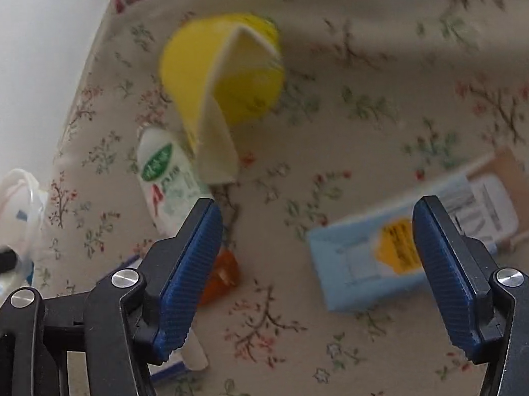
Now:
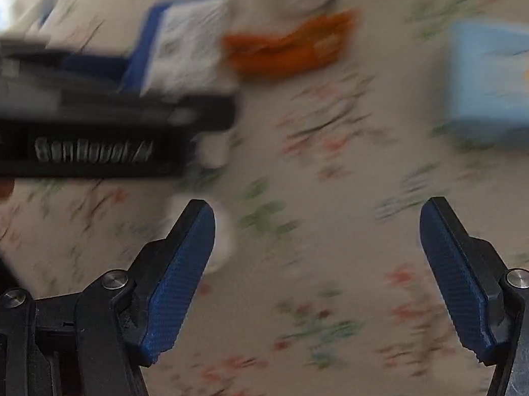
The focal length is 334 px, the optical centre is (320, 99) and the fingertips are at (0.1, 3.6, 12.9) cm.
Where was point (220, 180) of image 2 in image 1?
[203, 388]
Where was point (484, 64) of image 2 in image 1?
[340, 258]
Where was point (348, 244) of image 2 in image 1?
out of view
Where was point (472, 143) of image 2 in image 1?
[362, 310]
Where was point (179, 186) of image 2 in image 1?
out of view
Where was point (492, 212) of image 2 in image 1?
[402, 350]
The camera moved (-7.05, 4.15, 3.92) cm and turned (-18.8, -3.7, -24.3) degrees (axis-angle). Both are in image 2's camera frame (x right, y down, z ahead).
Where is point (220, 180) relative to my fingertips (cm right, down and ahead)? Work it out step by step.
Same point in image 1: (203, 388)
Lens distortion: too large to triangulate
Estimated depth ≈ 16.0 cm
Right of the camera ≈ -5.1 cm
Down from the camera ≈ 4.1 cm
From the fingertips = (right, down, depth) - fingertips = (-5.1, 4.1, 16.0) - (0.1, 3.6, 12.9) = (-5.2, 0.5, 3.1) cm
If I closed now, would that point be between the fingertips? no
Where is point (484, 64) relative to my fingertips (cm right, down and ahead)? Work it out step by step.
Same point in image 1: (340, 258)
Lens distortion: too large to triangulate
Estimated depth ≈ 11.6 cm
Right of the camera ≈ 6.3 cm
Down from the camera ≈ -1.3 cm
From the fingertips = (right, down, depth) - fingertips = (6.3, -1.3, 11.6) - (0.1, 3.6, 12.9) = (6.2, -4.9, -1.3) cm
If I closed now, would that point be between the fingertips? no
